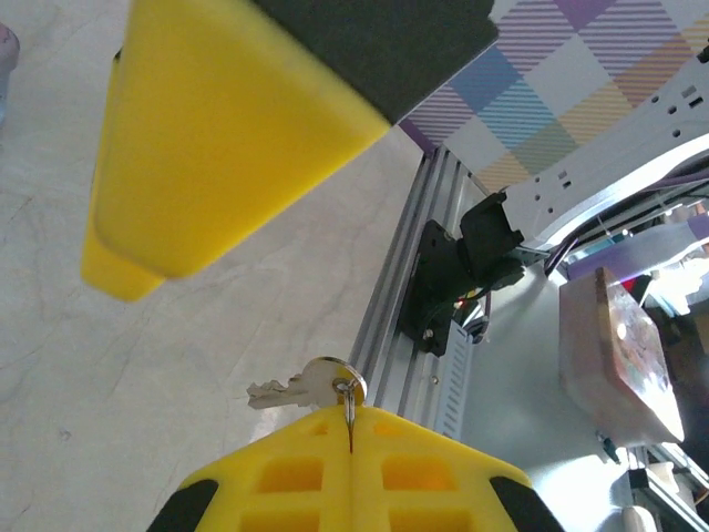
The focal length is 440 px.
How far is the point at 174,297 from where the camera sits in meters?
0.334

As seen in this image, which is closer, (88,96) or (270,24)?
(270,24)

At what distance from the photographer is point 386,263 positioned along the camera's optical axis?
0.519m

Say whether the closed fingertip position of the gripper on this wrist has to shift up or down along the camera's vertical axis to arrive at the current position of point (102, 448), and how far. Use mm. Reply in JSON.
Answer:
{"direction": "down", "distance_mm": 75}

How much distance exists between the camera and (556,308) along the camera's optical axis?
77.2cm

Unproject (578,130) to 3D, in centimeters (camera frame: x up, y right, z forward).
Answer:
(21.8, 36.7, 68.6)

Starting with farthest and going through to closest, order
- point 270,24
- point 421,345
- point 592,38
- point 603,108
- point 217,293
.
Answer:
point 603,108, point 592,38, point 421,345, point 217,293, point 270,24

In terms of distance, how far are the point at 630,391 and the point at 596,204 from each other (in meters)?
0.357

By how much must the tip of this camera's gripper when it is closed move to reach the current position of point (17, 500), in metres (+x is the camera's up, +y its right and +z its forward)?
(-0.089, -0.177, 0.137)

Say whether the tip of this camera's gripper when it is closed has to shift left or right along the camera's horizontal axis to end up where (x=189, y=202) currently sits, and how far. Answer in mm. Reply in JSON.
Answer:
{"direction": "left", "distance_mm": 22}

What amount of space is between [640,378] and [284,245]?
22.32 inches

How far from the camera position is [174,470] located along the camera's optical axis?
0.283 m

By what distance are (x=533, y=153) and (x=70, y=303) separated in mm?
702

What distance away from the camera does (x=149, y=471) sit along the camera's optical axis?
274 mm

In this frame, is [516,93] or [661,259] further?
[661,259]

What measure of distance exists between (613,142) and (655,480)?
0.579 meters

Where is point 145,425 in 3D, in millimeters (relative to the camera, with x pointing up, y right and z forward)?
(-104, -133, 284)

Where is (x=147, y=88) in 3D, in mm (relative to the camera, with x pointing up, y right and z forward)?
(20, -23, 49)

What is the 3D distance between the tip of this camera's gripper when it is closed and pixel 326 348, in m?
0.317

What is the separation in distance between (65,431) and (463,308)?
44.9 cm

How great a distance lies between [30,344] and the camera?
26.3 centimetres

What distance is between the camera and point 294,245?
43.6 cm

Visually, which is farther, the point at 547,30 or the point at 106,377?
the point at 547,30

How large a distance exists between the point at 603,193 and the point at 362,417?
14.71 inches

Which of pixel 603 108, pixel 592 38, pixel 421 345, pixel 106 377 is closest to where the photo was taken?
pixel 106 377

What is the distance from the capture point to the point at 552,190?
0.411 m

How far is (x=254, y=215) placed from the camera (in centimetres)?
6.0
